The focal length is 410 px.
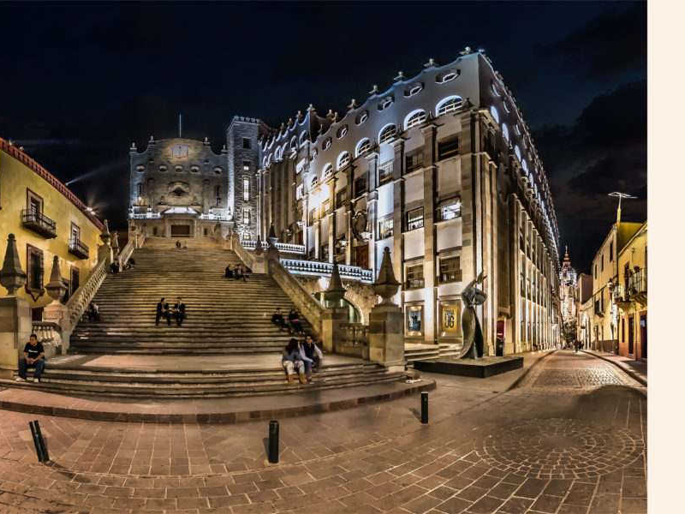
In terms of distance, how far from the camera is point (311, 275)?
83.2ft

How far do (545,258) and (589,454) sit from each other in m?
44.4

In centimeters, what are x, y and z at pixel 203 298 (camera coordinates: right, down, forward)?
(-611, 182, 1733)

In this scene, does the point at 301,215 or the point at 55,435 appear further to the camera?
the point at 301,215

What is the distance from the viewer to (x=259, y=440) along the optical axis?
20.0ft

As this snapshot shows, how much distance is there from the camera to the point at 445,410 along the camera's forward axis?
848cm

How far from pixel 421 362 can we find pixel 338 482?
1082 centimetres

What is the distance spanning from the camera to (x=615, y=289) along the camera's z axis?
2772 cm

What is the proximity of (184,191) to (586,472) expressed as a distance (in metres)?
53.8

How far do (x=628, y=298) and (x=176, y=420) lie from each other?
79.2 ft

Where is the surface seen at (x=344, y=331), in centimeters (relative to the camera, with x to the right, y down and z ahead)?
(5, 252, 1393)

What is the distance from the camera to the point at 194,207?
50690 millimetres

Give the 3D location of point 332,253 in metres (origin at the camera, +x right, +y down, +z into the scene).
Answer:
(-0.88, -0.34, 34.32)

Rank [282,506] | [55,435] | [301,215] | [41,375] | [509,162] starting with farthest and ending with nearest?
[301,215] → [509,162] → [41,375] → [55,435] → [282,506]

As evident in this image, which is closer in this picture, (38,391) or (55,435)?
(55,435)

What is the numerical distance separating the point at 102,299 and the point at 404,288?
18.2m

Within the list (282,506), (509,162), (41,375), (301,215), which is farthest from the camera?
(301,215)

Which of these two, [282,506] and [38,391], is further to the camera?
[38,391]

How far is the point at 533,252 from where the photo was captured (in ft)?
125

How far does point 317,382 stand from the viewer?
9.80m

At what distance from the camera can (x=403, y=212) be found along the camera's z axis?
93.4ft

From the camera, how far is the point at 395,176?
95.9 ft

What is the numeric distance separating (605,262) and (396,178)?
18.0 metres
